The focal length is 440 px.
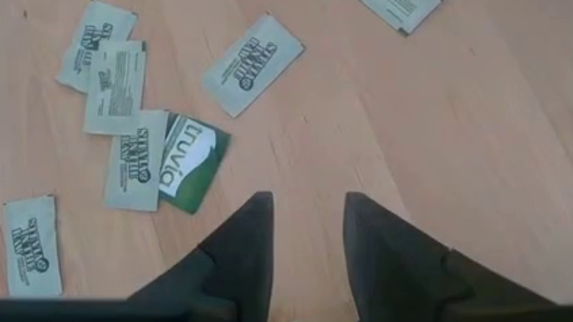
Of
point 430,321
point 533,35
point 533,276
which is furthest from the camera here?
point 533,35

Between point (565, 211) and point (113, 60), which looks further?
point (113, 60)

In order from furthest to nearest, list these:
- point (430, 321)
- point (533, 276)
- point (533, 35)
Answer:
point (533, 35) > point (533, 276) > point (430, 321)

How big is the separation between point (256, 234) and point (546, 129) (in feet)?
0.760

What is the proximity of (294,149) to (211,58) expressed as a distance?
79mm

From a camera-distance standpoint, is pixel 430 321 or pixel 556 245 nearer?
pixel 430 321

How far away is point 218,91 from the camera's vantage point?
273 millimetres

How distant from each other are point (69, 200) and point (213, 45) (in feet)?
0.431

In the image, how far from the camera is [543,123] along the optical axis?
0.845 feet

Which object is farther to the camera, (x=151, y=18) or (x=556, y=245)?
(x=151, y=18)

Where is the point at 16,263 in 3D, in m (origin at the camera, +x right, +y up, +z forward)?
(-0.164, -0.062, 0.262)

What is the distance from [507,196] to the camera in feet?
0.827

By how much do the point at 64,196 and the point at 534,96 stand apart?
0.937ft

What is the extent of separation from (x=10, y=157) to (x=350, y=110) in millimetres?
216

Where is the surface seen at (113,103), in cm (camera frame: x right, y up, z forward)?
(-10.9, 3.6, 27.4)

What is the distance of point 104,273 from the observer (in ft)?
0.848

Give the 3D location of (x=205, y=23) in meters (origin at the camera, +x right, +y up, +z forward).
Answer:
(-0.052, 0.088, 0.282)

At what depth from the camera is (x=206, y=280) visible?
0.219 ft

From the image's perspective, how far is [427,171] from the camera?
0.844 ft

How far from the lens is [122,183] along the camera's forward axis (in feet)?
0.873

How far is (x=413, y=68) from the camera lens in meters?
0.267

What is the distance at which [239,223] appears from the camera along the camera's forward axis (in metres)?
0.090

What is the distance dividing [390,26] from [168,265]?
0.641 ft
